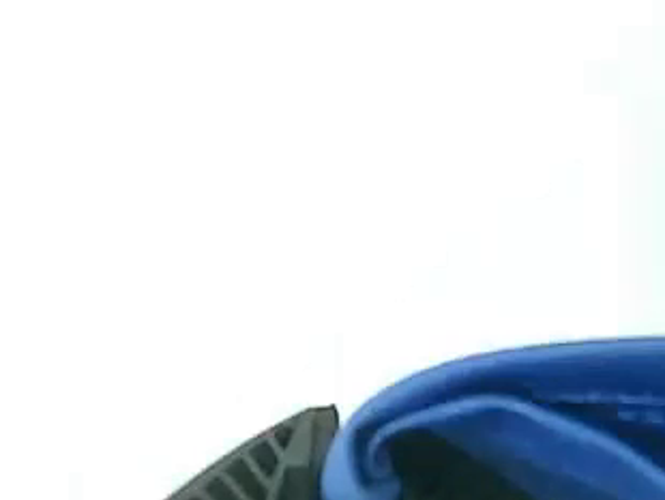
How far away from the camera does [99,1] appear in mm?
420

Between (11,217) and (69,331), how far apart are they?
69 mm

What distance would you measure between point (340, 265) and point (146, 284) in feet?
0.32

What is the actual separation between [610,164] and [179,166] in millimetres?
203

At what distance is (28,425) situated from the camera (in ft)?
1.78

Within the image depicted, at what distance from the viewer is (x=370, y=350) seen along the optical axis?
51.1 centimetres

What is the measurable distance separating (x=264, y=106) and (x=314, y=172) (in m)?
0.04

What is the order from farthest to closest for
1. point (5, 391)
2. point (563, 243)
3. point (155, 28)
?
1. point (5, 391)
2. point (563, 243)
3. point (155, 28)

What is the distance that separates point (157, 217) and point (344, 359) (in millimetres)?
123

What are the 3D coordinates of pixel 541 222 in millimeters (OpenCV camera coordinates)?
(103, -14, 469)

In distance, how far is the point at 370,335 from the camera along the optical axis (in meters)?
0.51

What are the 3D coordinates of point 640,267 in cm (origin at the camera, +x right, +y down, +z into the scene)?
(15.5, 0.9, 47.7)

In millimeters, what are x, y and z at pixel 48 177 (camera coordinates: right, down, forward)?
(-131, -34, 462)

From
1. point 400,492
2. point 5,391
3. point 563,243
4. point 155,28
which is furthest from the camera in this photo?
point 5,391

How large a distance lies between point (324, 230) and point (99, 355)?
0.460 feet

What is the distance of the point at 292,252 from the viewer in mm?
483

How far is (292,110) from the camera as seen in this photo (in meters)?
0.45

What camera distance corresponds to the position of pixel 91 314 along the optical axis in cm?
50.3

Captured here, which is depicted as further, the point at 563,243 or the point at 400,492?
the point at 563,243

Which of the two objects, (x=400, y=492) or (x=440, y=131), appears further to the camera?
(x=440, y=131)

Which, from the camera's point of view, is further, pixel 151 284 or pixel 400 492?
pixel 151 284

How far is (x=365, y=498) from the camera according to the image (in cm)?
11.9

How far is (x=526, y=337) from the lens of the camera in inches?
19.78
